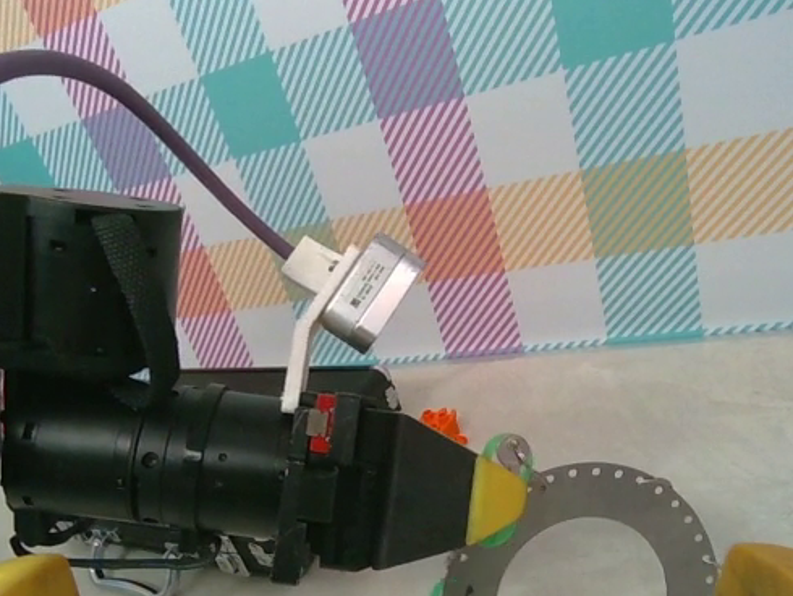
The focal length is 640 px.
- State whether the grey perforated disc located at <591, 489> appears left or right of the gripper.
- right
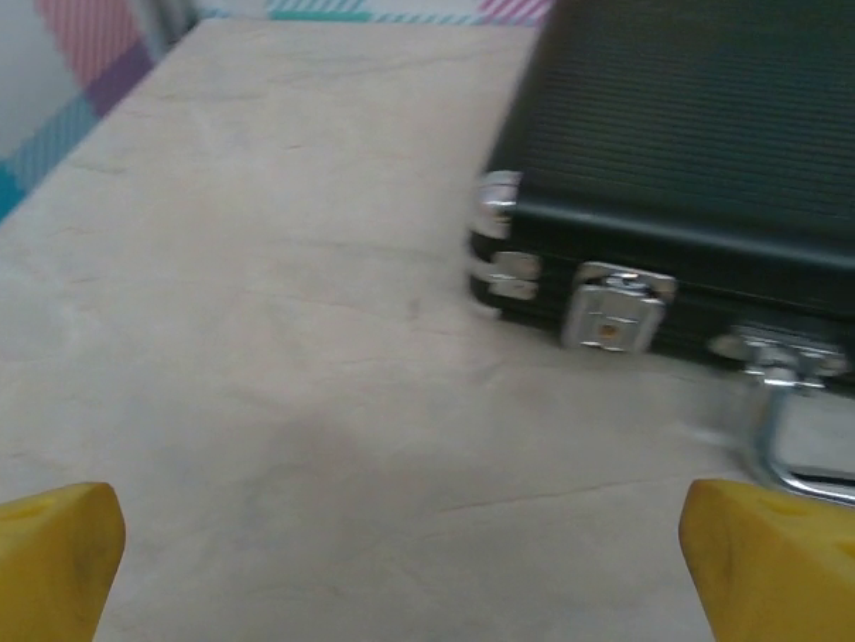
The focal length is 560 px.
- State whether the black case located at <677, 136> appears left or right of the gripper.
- right
